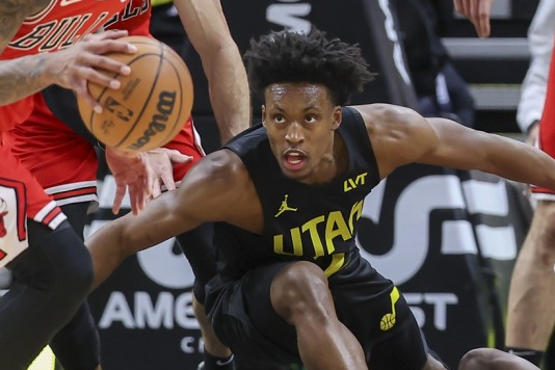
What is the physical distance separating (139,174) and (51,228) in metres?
1.19

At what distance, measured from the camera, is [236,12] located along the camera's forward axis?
43.4 ft

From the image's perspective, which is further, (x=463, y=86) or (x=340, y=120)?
(x=463, y=86)

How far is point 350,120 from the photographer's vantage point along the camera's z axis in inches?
397

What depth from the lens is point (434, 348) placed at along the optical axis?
12963mm

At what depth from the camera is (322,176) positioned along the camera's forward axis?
10048mm

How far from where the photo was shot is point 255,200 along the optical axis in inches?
398

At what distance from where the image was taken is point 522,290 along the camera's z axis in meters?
11.0

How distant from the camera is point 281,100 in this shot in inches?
385

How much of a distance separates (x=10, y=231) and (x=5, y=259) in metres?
0.09

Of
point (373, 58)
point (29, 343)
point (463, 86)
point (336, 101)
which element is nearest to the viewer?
point (29, 343)

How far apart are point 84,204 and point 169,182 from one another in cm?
141

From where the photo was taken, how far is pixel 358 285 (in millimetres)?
10426

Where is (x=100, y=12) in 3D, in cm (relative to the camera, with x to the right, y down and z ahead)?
(-43, -42, 856)

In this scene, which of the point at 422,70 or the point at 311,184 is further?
the point at 422,70

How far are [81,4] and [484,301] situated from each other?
493cm

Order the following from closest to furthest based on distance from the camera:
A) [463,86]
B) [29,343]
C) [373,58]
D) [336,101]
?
[29,343]
[336,101]
[373,58]
[463,86]

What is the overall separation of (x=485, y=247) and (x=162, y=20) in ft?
7.39

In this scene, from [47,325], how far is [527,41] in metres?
10.2

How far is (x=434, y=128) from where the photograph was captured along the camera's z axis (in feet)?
32.5

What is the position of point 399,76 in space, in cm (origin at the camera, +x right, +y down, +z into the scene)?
(45, -40, 1314)

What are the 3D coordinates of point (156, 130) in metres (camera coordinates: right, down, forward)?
(-0.27, -0.12, 7.87)
